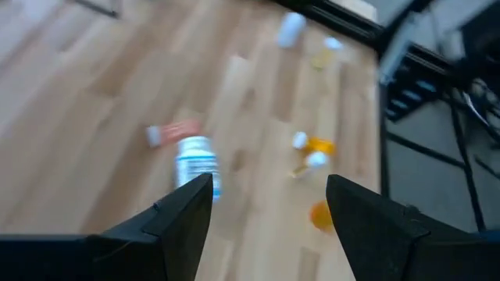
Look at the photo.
Determine the axial distance between the fingertips and the white cap near (153, 133). Measure in cm.
22.7
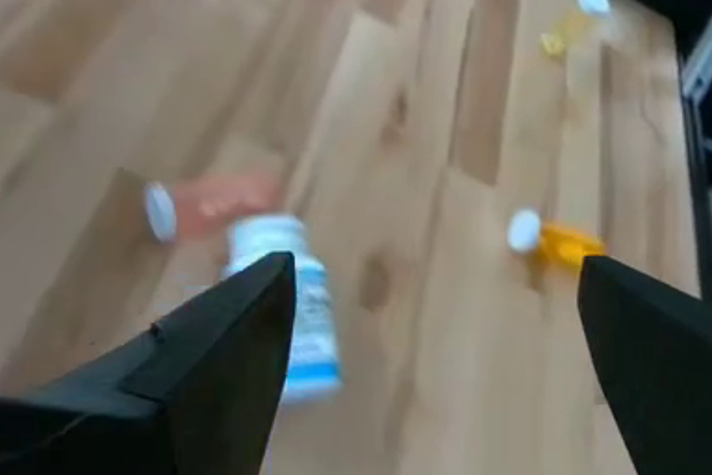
Determine the axial distance between the fingertips and the small white bottle near (262, 232). Measure in cm.
16.9
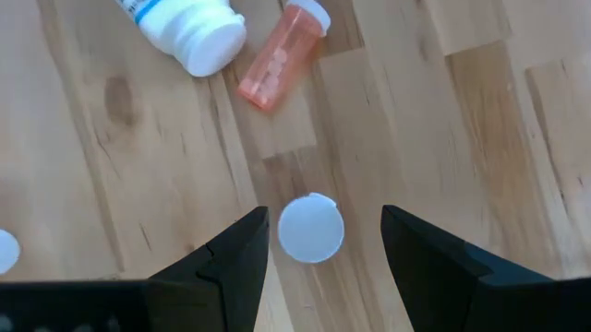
Determine the axial distance between the fingertips and the white bottle near (194, 28). Measure in cm.
6.4
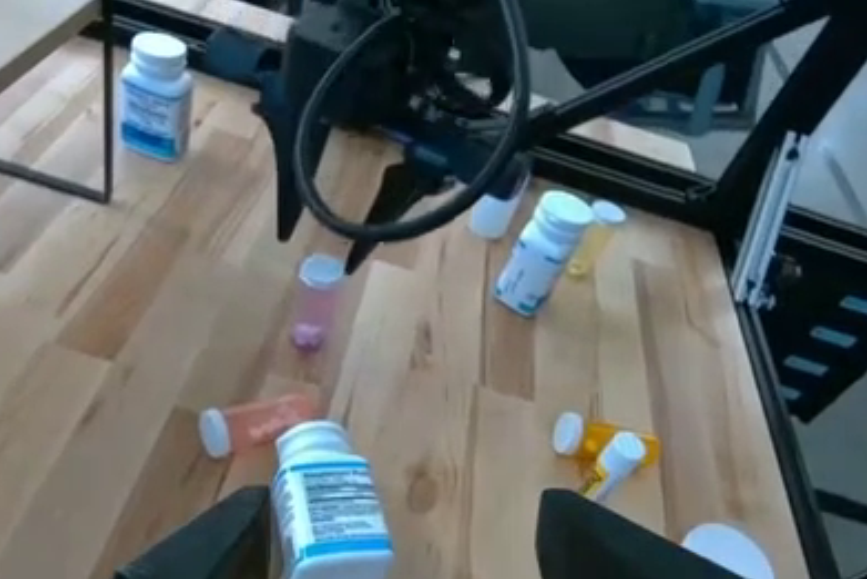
Determine the axial distance between the fingertips and the white cap near (566, 438). Measure in cm.
32.3
